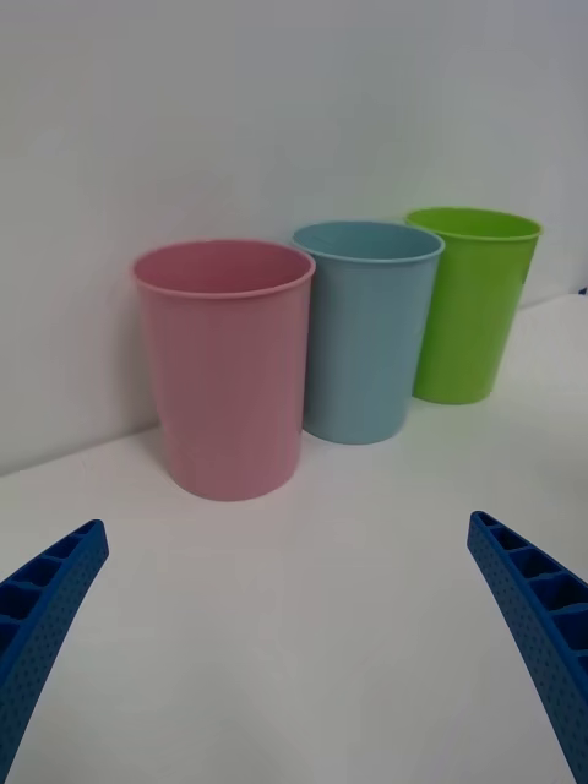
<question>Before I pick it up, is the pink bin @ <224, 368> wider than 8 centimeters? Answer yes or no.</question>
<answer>yes</answer>
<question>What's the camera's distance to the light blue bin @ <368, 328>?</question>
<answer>48.8 centimeters or so.</answer>
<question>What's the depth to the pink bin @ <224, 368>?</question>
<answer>I'd say 40.6 centimeters.</answer>
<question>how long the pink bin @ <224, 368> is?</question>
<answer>around 26.6 centimeters</answer>
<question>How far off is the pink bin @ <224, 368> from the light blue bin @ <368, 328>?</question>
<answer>Around 16.3 centimeters, point to point.</answer>
